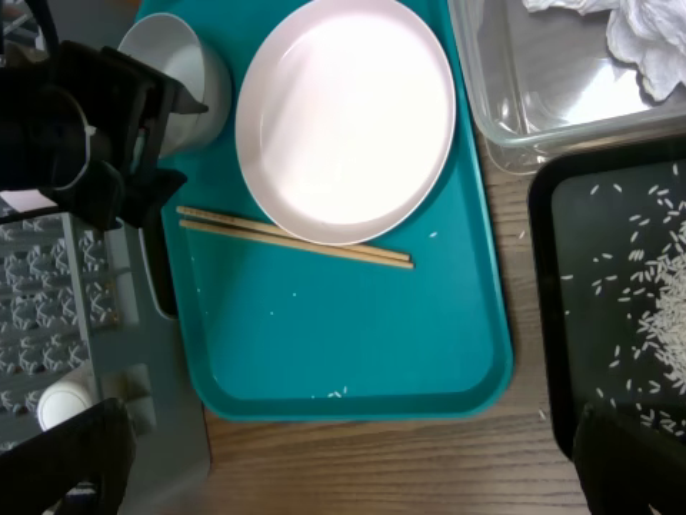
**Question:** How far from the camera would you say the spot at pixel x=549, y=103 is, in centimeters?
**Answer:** Estimated at 29.1 centimeters.

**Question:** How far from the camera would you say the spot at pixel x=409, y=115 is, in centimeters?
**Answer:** Estimated at 33.7 centimeters.

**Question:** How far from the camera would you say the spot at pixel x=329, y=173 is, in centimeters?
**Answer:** Estimated at 37.3 centimeters.

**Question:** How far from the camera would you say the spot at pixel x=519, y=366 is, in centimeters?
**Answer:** Estimated at 31.6 centimeters.

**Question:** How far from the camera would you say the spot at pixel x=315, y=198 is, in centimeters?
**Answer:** Estimated at 38.0 centimeters.

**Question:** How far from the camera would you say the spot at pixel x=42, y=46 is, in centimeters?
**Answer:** Estimated at 38.2 centimeters.

